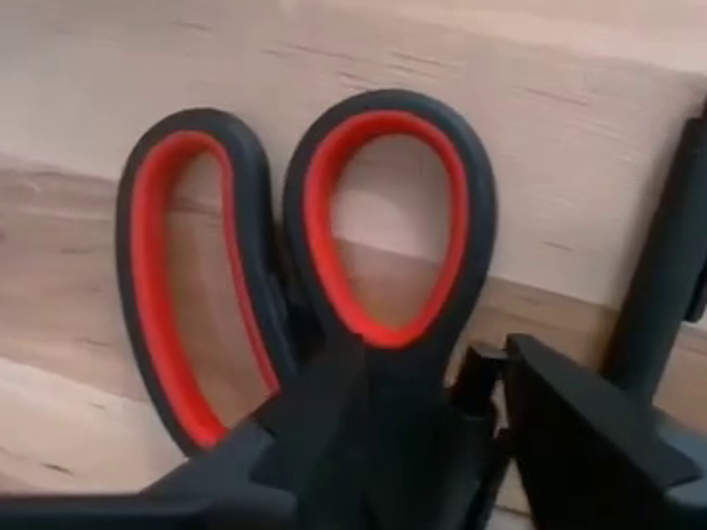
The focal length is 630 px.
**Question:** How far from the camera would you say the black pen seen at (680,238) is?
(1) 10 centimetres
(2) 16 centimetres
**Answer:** 1

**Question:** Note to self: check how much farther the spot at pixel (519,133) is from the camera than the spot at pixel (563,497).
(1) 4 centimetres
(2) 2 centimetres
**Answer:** 1

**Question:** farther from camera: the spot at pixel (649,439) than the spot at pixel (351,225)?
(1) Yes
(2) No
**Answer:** 2

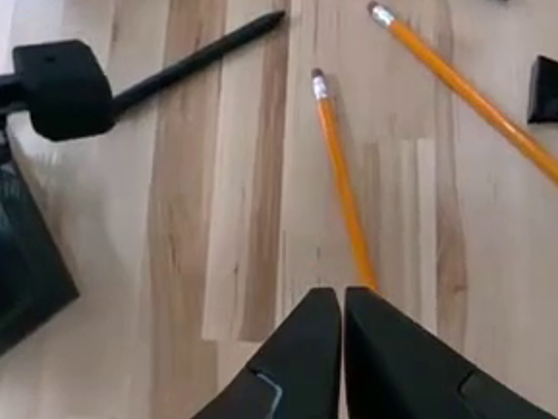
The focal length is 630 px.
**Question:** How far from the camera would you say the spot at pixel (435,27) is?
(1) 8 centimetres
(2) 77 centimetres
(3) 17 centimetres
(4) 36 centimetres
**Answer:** 4

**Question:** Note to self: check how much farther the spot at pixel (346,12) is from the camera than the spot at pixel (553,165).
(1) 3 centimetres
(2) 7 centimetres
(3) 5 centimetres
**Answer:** 2

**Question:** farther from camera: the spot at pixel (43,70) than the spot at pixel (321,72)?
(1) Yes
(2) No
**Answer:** 2

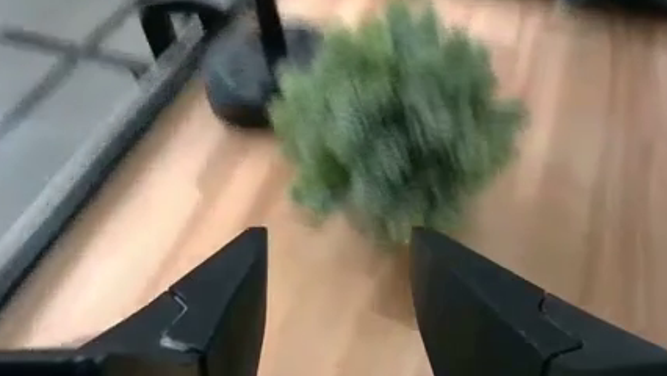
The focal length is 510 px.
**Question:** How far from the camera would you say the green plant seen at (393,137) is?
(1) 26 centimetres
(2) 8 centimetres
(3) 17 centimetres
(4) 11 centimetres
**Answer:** 1

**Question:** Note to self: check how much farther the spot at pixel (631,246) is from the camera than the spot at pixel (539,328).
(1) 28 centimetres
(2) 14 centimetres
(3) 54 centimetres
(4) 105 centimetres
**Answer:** 1

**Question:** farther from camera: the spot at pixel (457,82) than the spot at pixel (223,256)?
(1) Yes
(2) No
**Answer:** 1

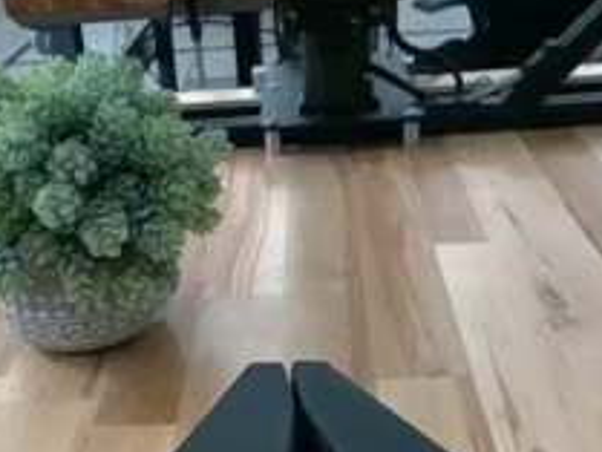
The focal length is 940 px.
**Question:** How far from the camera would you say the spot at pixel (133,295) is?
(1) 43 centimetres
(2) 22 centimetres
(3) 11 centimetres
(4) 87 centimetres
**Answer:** 1

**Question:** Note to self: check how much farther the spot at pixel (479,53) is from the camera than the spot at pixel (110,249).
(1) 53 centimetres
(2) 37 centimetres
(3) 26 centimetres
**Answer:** 2

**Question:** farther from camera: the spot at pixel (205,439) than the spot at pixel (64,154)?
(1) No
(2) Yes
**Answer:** 1

